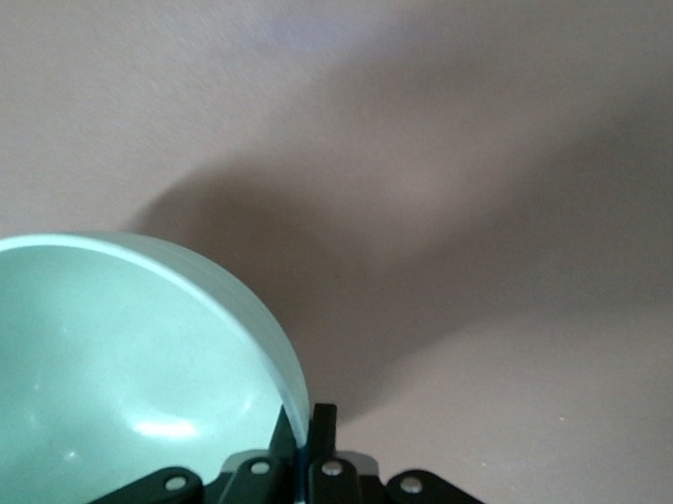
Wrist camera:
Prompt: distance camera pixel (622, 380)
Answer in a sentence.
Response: The distance from the camera to pixel (622, 380) is 8.6 inches.

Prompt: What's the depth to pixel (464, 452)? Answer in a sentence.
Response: The distance from the camera to pixel (464, 452) is 9.5 inches.

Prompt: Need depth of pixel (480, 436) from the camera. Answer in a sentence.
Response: Measured from the camera, pixel (480, 436) is 9.3 inches away.

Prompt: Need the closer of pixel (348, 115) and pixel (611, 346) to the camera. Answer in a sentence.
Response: Between pixel (348, 115) and pixel (611, 346), the lens is nearest to pixel (348, 115).

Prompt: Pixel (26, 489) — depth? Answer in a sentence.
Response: The camera's distance to pixel (26, 489) comes out to 6.6 inches.

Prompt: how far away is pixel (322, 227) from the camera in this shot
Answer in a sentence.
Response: The distance from the camera to pixel (322, 227) is 7.9 inches.

